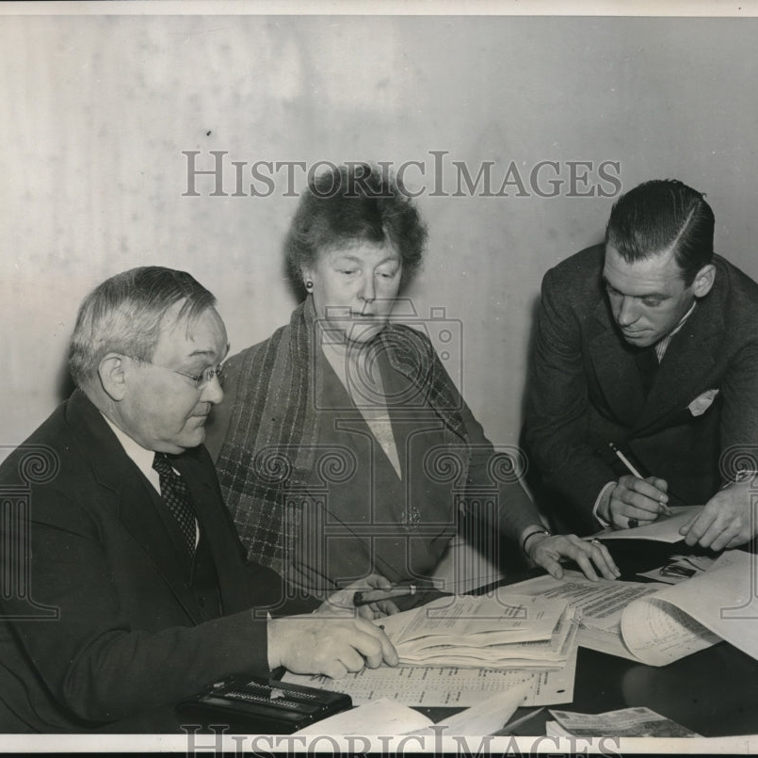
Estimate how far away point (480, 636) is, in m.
1.74
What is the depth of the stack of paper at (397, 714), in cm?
158.0
